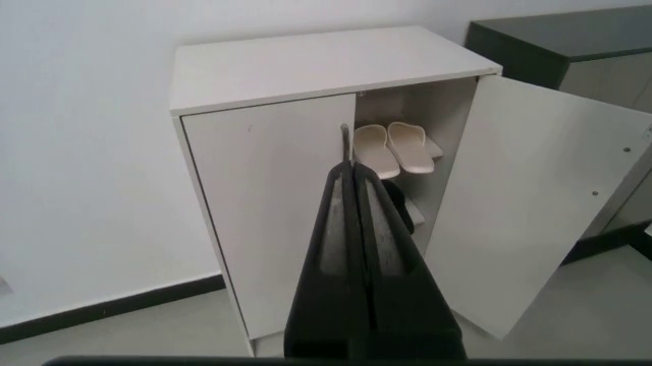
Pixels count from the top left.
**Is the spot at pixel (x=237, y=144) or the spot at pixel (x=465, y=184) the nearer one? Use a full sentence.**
From the camera's viewpoint, the closer of the spot at pixel (x=237, y=144) and the spot at pixel (x=465, y=184) is the spot at pixel (x=237, y=144).

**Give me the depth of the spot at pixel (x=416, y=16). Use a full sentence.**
The scene depth at the spot at pixel (x=416, y=16) is 71.4 cm.

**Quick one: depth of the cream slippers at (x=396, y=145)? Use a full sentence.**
From the look of it, the cream slippers at (x=396, y=145) are 68.7 cm from the camera.

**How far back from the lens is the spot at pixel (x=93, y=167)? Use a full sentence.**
From the lens, the spot at pixel (x=93, y=167) is about 70.5 cm away.

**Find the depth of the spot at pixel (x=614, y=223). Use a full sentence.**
The estimated depth of the spot at pixel (x=614, y=223) from the camera is 122.5 cm.

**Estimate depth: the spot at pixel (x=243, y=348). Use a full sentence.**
The camera is separated from the spot at pixel (x=243, y=348) by 94.0 cm.

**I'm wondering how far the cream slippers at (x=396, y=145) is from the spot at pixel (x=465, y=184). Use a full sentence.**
The distance separating the spot at pixel (x=465, y=184) and the cream slippers at (x=396, y=145) is roughly 15.5 cm.

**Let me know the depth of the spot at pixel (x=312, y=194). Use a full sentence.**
From the look of it, the spot at pixel (x=312, y=194) is 56.5 cm from the camera.

